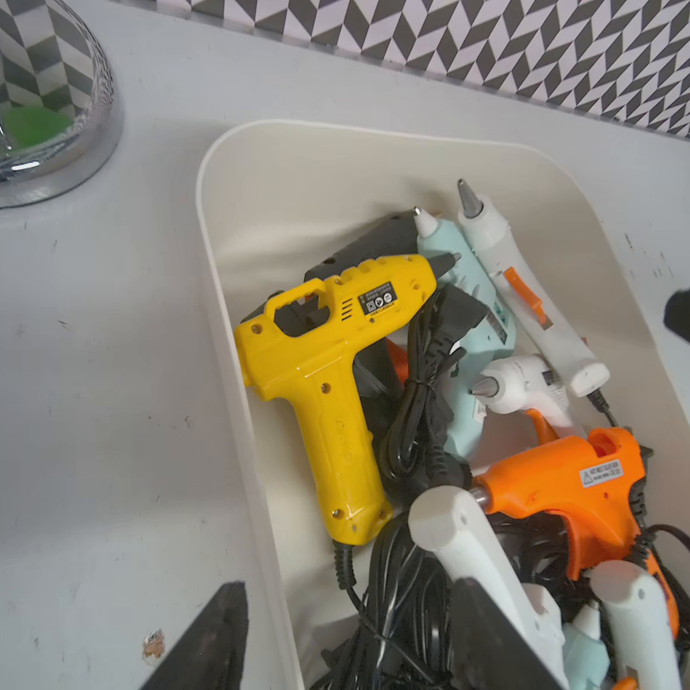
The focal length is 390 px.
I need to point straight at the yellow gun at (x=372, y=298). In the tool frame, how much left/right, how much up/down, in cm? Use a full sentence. To line the gripper up with the yellow gun at (x=372, y=298) in its own frame, it should move 3.1 cm to the right and 2.3 cm up.
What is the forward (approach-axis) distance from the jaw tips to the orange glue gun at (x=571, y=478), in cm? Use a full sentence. To be level with the orange glue gun at (x=571, y=478), the gripper must still advance 9.5 cm.
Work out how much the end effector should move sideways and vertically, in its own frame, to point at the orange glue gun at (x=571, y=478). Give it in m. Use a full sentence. To line the gripper up with the orange glue gun at (x=571, y=478) in its own frame, it should move 0.139 m to the right and 0.061 m down.
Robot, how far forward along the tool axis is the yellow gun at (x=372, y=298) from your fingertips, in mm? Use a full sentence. Ignoring sideways offset, the yellow gun at (x=372, y=298) is ahead of the fingertips along the gripper's pointing direction by 127 mm.
